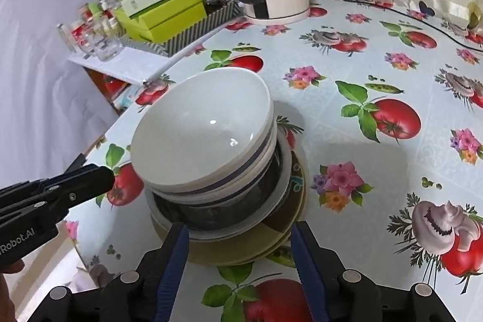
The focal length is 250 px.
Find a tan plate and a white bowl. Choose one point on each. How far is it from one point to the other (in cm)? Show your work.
Tan plate: pixel (234, 251), depth ≈ 18.9 cm
White bowl: pixel (212, 121), depth ≈ 18.8 cm
Offset in the image plane ≈ 10.1 cm
Depth offset = 18.9 − 18.8 = 0.1 cm
Total distance = √(offset in the image plane² + depth offset²) = √(10.1² + 0.1²) = 10.1 cm
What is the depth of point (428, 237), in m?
0.17
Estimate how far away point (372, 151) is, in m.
0.24
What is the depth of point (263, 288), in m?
0.20
